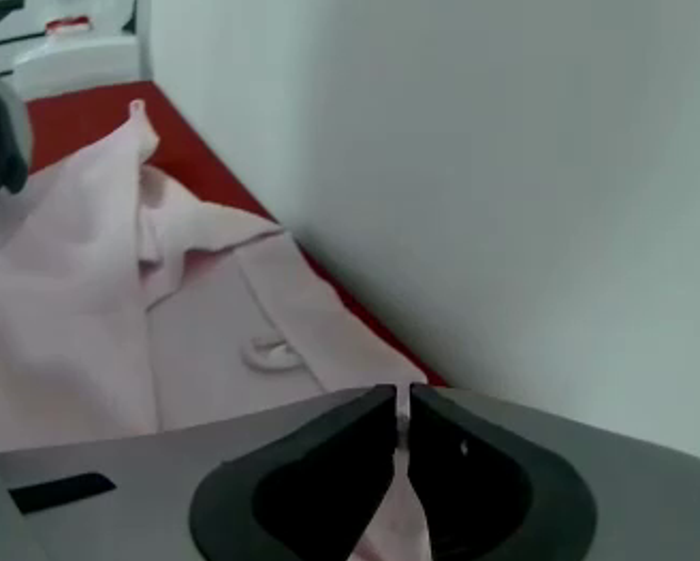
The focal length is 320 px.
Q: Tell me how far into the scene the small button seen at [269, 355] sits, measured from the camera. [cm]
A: Estimated at 19.0 centimeters.
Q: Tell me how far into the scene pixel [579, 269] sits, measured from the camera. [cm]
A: Estimated at 10.6 centimeters.
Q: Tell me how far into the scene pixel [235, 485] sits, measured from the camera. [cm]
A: Estimated at 6.2 centimeters.
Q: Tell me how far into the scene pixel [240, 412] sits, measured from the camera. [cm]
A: Estimated at 16.5 centimeters.
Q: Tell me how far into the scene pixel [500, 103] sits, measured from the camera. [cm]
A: Estimated at 10.5 centimeters.
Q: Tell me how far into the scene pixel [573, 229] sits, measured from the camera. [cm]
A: Estimated at 10.2 centimeters.
